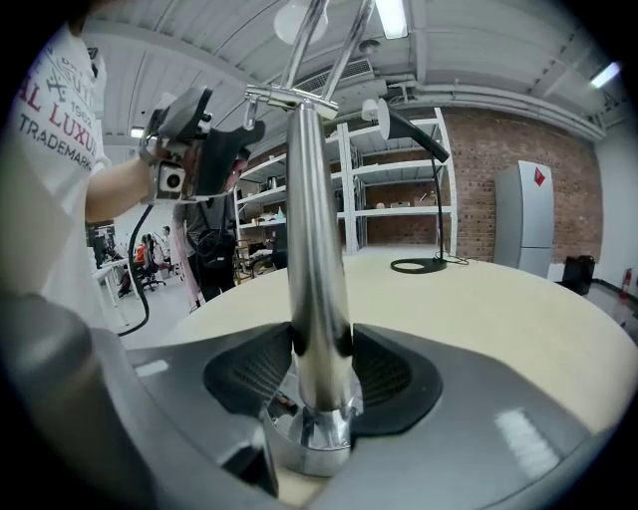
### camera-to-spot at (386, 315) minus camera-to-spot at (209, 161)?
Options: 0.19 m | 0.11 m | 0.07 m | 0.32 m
0.11 m

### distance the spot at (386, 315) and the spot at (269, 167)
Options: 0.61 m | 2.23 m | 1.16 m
2.23 m

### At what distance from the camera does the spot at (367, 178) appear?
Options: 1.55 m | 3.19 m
1.55 m

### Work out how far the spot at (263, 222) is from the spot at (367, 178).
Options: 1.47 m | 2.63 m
1.47 m

